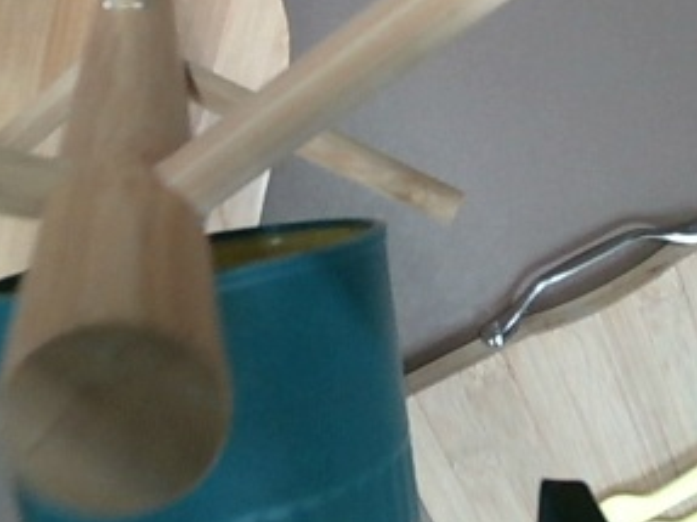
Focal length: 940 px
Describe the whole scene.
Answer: A wooden stand with round pegs fills the upper left, close to the camera, with a teal container beside and behind it. Behind them is a grey tray-like surface with a wooden edge and a curved metal handle, resting on a light wood-grain surface. A pale yellow item and a dark object are partly visible at the bottom right.
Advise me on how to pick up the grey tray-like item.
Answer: Clear it first, then lift it level by its handles
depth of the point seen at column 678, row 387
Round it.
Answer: 0.47 metres, roughly.
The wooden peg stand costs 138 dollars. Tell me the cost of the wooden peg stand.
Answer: The wooden peg stand costs 138 dollars.
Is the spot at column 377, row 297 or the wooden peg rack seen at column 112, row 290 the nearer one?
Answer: The wooden peg rack seen at column 112, row 290 is in front.
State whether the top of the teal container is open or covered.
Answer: Open at the top
